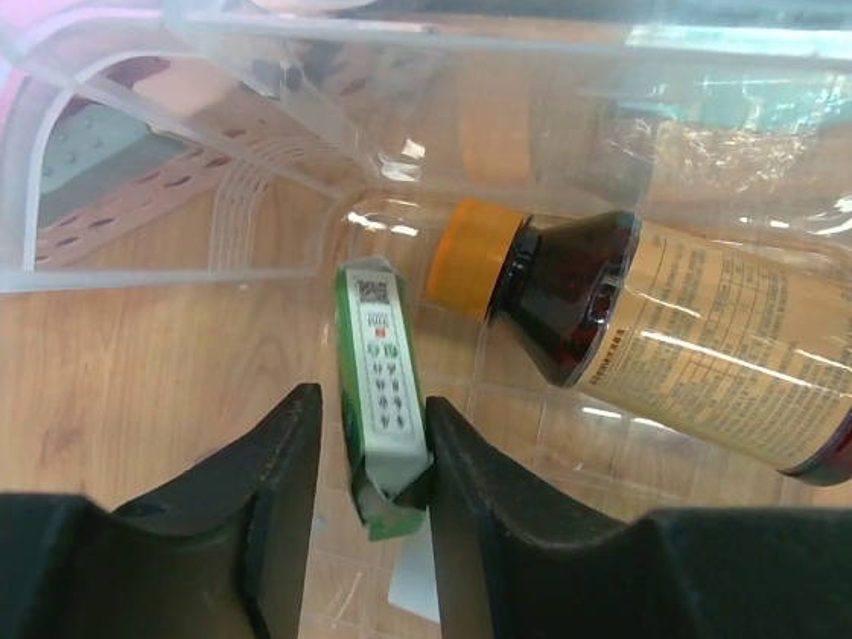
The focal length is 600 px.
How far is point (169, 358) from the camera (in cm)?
20.6
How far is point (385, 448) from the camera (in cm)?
12.0
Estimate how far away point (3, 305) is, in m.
0.223
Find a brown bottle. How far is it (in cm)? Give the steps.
Pixel: (718, 343)
Opposite edges: (627, 409), (690, 235)
Size in pixels = sqrt((690 - 627)**2 + (409 - 235)**2) = 185 px
Actual size ~ 4.0 cm
Depth = focal length * actual size / size in pixels = 600 * 4.0 / 185 = 13.0 cm
